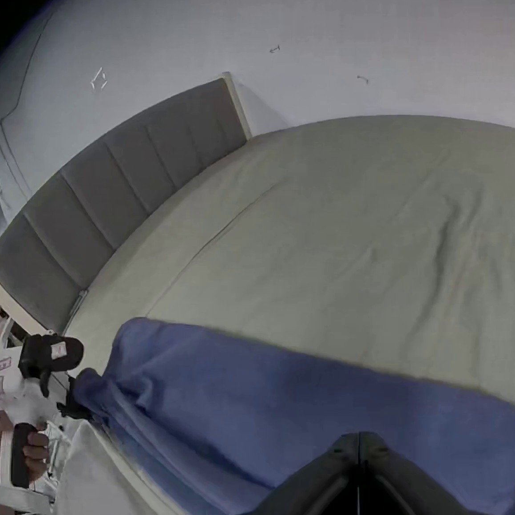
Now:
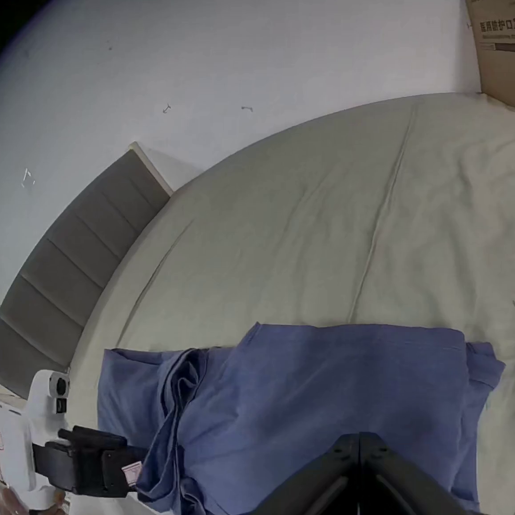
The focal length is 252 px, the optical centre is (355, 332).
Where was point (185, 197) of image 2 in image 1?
[269, 149]
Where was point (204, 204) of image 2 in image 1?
[302, 165]
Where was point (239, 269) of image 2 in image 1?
[378, 277]
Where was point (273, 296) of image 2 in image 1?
[438, 342]
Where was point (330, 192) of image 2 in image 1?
[488, 225]
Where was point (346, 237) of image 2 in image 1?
out of view
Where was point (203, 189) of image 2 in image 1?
[296, 147]
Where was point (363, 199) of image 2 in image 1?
out of view
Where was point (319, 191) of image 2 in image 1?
[474, 216]
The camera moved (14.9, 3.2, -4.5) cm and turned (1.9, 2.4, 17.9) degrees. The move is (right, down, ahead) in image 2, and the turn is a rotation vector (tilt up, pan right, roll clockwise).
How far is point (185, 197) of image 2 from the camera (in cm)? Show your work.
In image 1: (269, 149)
Lens distortion: too large to triangulate
Estimated depth ≈ 70.0 cm
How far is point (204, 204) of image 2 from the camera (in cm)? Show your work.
In image 1: (302, 165)
Lens distortion: too large to triangulate
Estimated depth ≈ 53.4 cm
